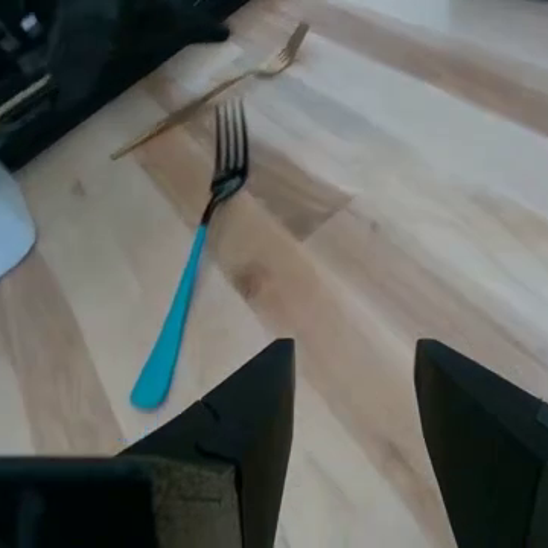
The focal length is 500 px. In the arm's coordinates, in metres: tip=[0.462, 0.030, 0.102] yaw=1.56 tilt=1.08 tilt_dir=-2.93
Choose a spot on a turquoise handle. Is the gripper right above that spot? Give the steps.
Turquoise handle: at (152, 385)
Spot straight below the gripper: (443, 482)
Offset right in the image ≈ -0.135 m
Offset up in the image ≈ 0.059 m
Image right, in the arm's axes = (cos(yaw), sin(yaw)) = (cos(1.56), sin(1.56)) = (0.011, 1.000)
Image up, in the arm's axes = (-sin(yaw), cos(yaw)) = (-1.000, 0.011)
Move = offset right × image right + offset up × image up = -0.135 × (0.011, 1.000) + 0.059 × (-1.000, 0.011) = (-0.060, -0.134) m
Target = tip + move = (0.462, 0.030) + (-0.060, -0.134) = (0.402, -0.104) m
Distance to move = √((-0.060)² + (-0.134)²) = 0.147 m
Lined up (within 0.02 m)? 0.147 ≥ 0.02, so no
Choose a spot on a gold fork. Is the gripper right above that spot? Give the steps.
Gold fork: at (277, 63)
Spot straight below the gripper: (443, 482)
Offset right in the image ≈ -0.073 m
Offset up in the image ≈ 0.320 m
Image right, in the arm's axes = (cos(yaw), sin(yaw)) = (cos(1.56), sin(1.56)) = (0.011, 1.000)
Image up, in the arm's axes = (-sin(yaw), cos(yaw)) = (-1.000, 0.011)
Move = offset right × image right + offset up × image up = -0.073 × (0.011, 1.000) + 0.320 × (-1.000, 0.011) = (-0.321, -0.069) m
Target = tip + move = (0.462, 0.030) + (-0.321, -0.069) = (0.141, -0.039) m
Distance to move = √((-0.321)² + (-0.069)²) = 0.328 m
Lined up (within 0.02 m)? 0.328 ≥ 0.02, so no
